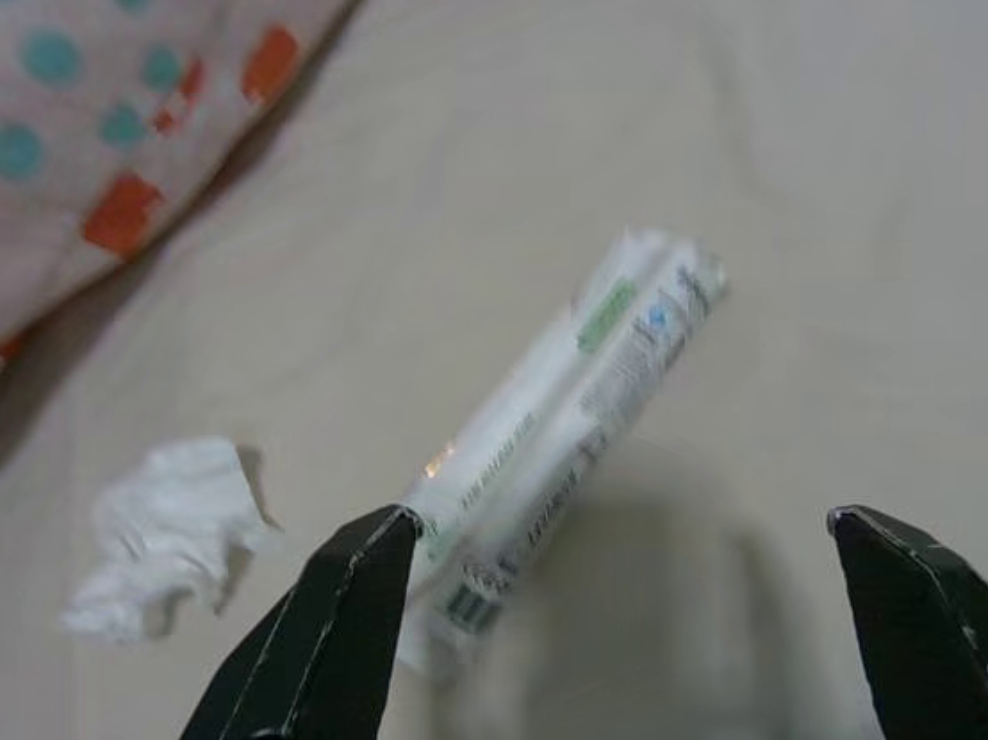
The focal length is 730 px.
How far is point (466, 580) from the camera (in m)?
0.189
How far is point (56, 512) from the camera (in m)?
0.228
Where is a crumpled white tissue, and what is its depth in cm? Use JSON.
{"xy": [161, 534], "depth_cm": 21.7}
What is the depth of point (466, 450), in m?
0.196
